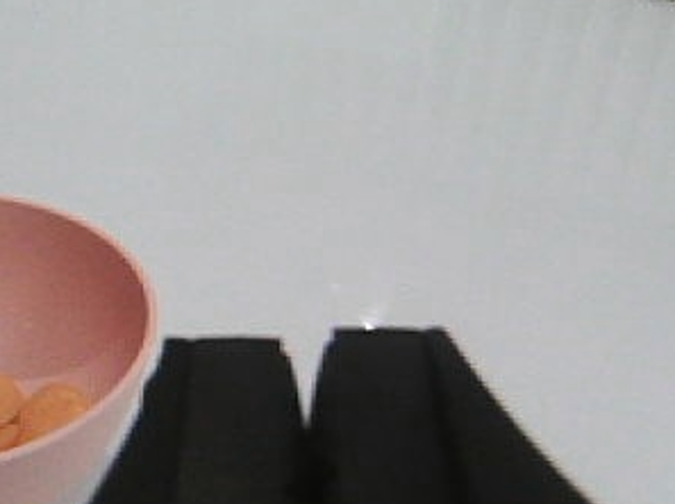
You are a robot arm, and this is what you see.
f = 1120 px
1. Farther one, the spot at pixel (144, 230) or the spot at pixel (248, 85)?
The spot at pixel (248, 85).
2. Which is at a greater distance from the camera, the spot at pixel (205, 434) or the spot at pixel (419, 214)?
The spot at pixel (419, 214).
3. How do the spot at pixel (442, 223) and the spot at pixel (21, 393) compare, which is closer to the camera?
The spot at pixel (21, 393).
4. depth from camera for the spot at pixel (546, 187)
22.6 in.
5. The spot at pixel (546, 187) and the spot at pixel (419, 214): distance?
3.2 in.
